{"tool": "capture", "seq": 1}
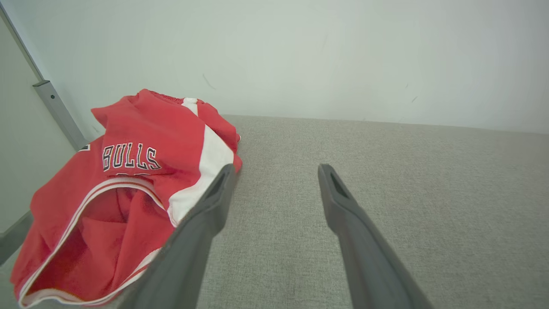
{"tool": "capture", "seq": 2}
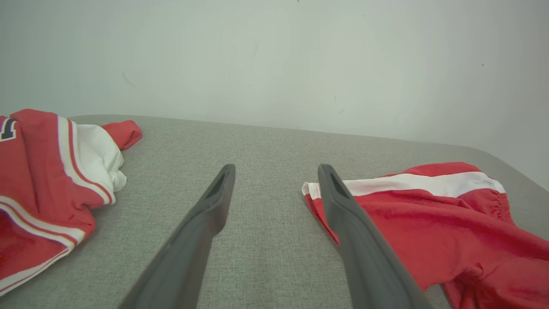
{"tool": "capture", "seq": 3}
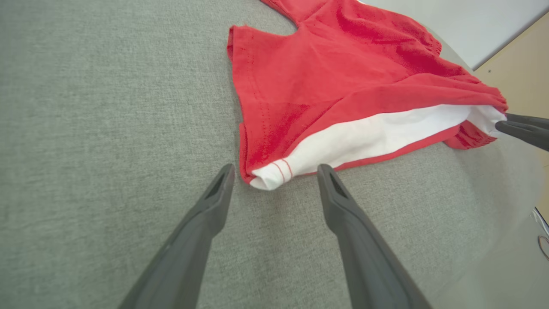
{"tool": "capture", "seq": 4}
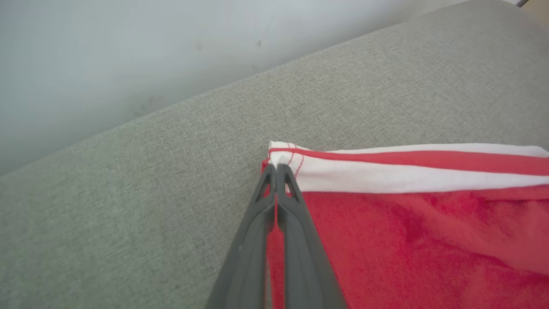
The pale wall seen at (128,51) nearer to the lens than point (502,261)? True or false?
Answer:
false
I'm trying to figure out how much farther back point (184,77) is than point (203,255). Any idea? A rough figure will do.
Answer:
6 inches
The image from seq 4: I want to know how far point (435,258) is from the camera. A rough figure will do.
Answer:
5 inches
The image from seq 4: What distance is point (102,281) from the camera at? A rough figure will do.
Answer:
4 inches
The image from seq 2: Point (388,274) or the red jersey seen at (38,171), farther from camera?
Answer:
the red jersey seen at (38,171)
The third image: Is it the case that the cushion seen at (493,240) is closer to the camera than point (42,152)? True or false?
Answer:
false
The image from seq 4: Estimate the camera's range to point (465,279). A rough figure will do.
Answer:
4 inches
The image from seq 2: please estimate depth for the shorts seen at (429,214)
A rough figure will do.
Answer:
9 inches
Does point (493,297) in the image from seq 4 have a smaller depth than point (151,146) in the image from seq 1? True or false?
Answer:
true
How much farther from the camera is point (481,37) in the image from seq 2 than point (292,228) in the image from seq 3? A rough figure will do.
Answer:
16 inches
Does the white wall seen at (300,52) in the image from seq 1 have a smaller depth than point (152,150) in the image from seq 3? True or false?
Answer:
false
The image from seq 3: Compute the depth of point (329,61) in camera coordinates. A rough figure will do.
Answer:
8 inches
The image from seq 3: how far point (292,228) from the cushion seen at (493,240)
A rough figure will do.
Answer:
9 inches
